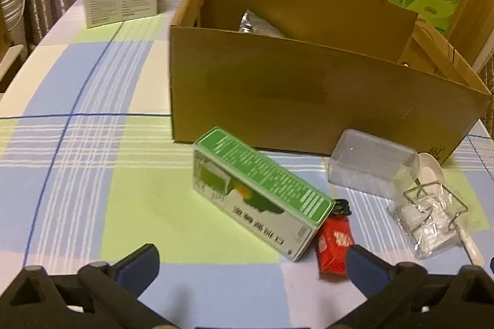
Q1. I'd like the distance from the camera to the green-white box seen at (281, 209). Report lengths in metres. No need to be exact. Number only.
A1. 0.21

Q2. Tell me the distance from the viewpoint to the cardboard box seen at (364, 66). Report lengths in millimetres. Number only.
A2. 224

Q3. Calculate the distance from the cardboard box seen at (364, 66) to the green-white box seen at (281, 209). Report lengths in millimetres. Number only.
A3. 136

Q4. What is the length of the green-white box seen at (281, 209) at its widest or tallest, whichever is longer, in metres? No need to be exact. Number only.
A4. 0.11

